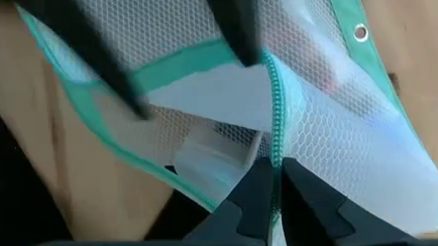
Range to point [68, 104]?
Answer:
Depth: 27.6 cm.
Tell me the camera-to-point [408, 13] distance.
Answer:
Estimated at 28.2 cm.
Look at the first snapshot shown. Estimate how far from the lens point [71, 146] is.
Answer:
It's 26.8 cm away.
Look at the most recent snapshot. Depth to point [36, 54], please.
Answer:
Maybe 28.5 cm.
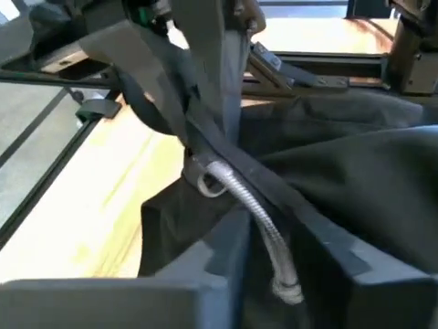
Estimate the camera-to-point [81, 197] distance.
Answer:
I'd estimate 31.3 cm.
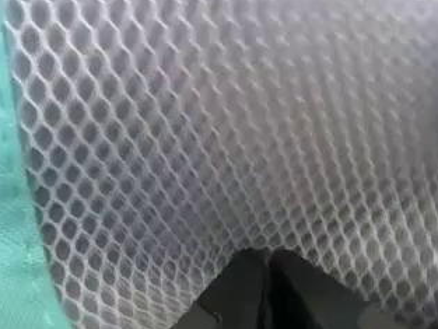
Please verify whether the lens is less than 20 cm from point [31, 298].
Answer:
yes
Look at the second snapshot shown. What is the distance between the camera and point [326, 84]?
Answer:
Around 32.6 cm.
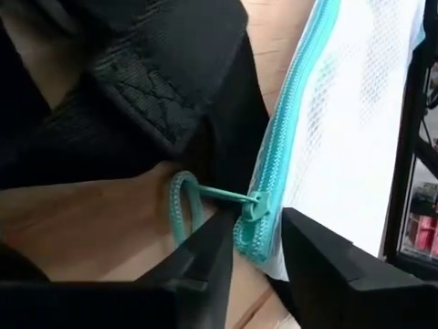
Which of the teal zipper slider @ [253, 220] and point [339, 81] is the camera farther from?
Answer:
Point [339, 81] is deeper.
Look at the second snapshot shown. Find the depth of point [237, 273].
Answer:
Somewhere near 7.3 cm.
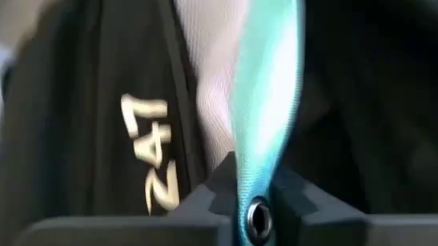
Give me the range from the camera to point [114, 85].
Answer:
About 17.5 cm.
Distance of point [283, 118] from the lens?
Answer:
I'd say 8.3 cm.
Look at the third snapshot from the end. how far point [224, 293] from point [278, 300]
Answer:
Around 1.7 cm.
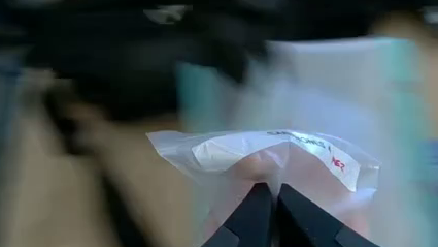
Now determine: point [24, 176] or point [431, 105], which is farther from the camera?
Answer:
Point [24, 176] is the farther one.
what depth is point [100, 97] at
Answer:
Close to 50.0 cm.
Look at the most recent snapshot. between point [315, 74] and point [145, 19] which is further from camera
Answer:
Point [145, 19].
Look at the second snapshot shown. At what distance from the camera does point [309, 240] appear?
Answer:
Its depth is about 8.2 cm.
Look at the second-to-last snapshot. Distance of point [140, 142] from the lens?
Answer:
16.0 cm from the camera.
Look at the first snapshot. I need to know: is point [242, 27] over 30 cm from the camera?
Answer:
no
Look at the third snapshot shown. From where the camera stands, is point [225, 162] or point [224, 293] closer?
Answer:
Point [224, 293].
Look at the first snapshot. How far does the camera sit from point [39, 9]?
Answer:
Point [39, 9] sits about 8.5 cm away.
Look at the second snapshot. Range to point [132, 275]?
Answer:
Around 24.7 cm.
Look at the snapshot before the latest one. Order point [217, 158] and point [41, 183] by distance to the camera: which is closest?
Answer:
Closer: point [217, 158]
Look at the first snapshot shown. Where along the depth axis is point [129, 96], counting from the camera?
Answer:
Looks like 9.5 cm.
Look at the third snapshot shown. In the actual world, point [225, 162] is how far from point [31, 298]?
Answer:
5.2 cm or so.
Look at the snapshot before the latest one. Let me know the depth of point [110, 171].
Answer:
That's 16.2 cm.
